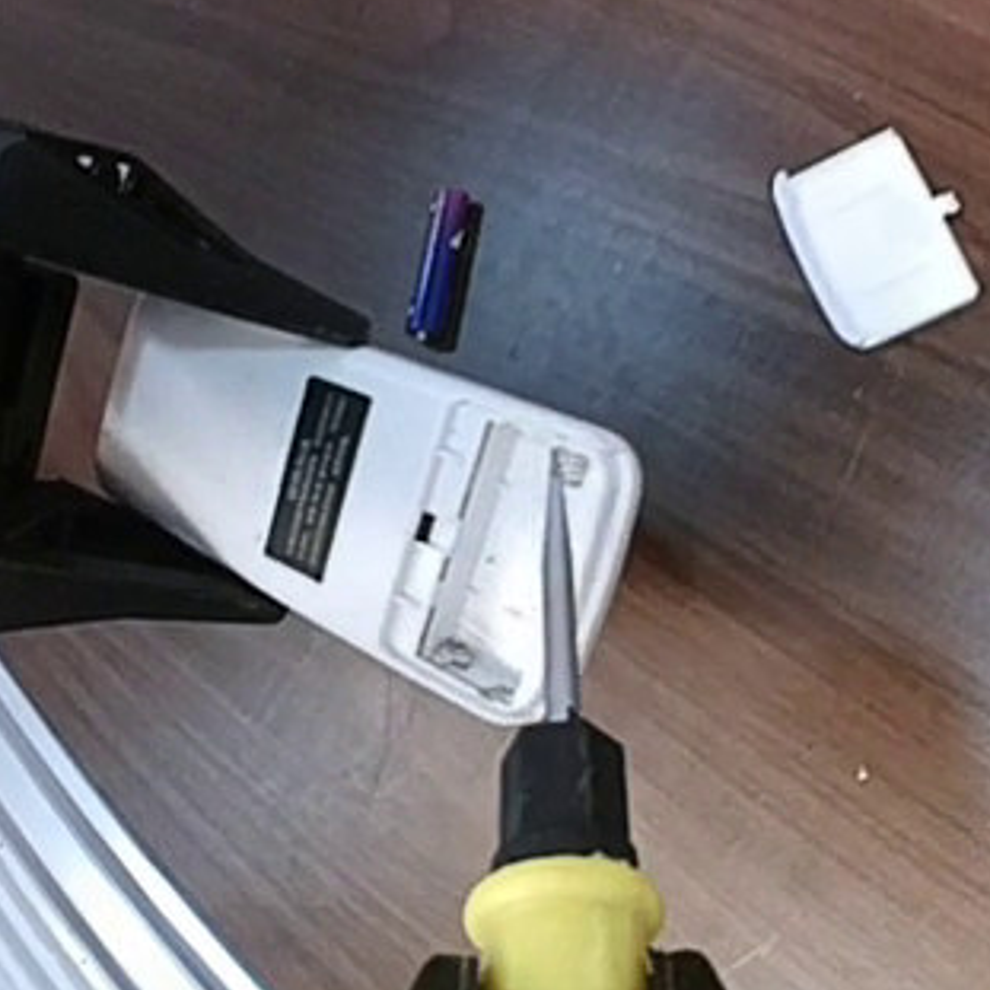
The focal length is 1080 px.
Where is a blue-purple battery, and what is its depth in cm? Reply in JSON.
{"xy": [456, 218], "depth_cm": 29.8}
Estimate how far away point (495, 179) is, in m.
0.30
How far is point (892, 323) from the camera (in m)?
0.24
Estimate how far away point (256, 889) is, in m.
0.29
